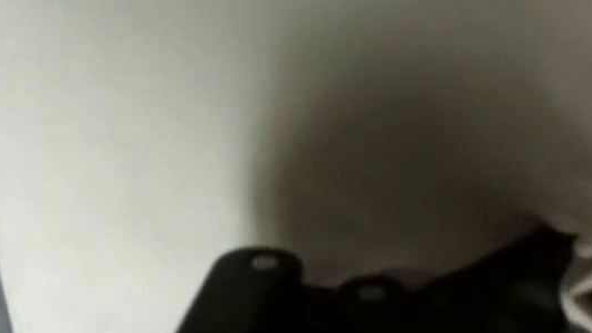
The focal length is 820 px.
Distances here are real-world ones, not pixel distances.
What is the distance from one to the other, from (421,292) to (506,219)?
4.0 centimetres

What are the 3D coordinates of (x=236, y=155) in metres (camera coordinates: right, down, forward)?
(-0.011, -0.002, 0.166)

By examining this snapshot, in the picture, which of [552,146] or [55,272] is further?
[55,272]

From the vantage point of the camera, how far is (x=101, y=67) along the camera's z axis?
17.8 cm

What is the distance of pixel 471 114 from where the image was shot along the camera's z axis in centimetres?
14.9

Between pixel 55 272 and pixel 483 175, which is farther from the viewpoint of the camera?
pixel 55 272

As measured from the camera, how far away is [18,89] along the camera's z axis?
192 mm

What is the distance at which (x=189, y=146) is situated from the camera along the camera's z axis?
0.17m

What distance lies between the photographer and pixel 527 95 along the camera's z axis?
145mm

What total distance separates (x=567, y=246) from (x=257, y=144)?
0.06m

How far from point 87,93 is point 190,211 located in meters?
0.03

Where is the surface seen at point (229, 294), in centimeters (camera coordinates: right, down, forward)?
(-1.0, 1.9, 12.5)

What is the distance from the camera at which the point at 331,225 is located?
0.16 m

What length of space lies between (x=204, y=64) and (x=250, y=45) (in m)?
0.01

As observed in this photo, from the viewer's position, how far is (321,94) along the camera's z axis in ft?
0.51

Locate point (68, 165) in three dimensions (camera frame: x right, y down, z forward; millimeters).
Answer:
(-49, 0, 189)

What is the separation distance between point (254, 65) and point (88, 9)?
40mm

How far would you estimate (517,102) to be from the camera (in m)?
0.15

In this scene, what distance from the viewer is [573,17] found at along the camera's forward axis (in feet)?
0.46
